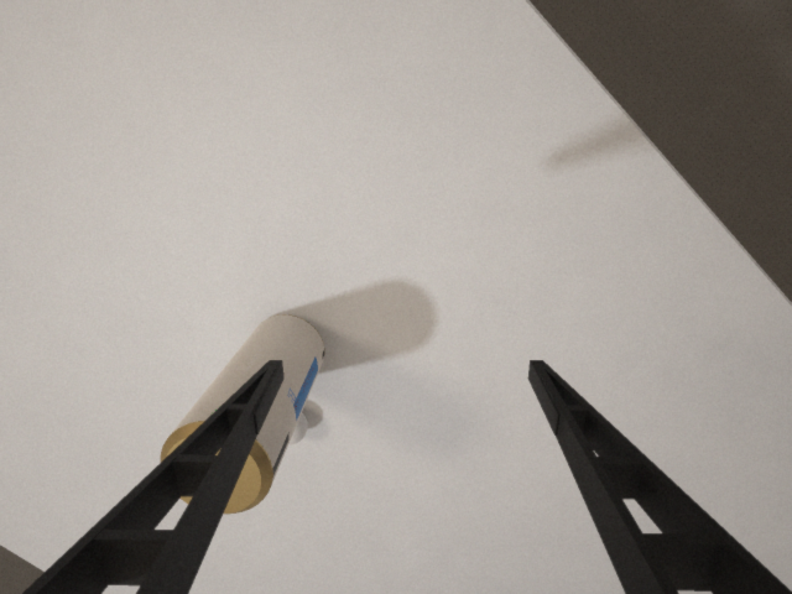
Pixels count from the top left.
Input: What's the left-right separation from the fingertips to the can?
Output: Left by 62 millimeters.
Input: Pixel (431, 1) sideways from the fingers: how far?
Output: Right by 14 millimeters.
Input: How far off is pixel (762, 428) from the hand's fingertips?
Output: About 346 millimeters.
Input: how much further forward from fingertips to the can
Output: About 88 millimeters.
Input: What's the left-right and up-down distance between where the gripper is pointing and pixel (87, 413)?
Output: Left by 249 millimeters / down by 150 millimeters.
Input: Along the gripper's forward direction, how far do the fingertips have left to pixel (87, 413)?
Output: About 191 millimeters.
